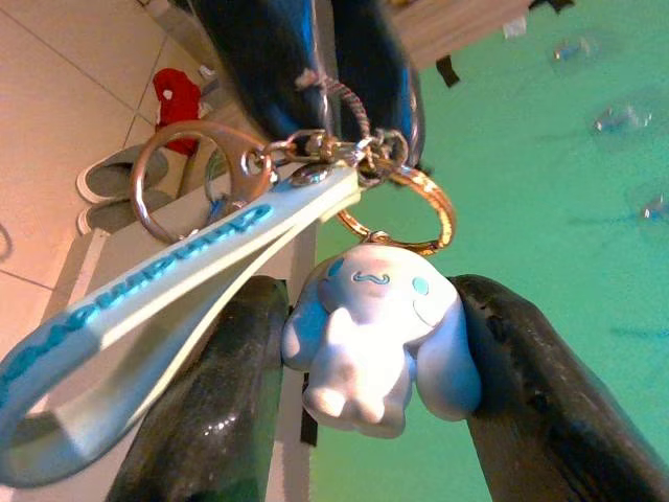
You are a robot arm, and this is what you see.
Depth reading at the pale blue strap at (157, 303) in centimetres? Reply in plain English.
5.9 centimeters, roughly.
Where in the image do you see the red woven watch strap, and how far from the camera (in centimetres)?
I don't see any red woven watch strap in this image.
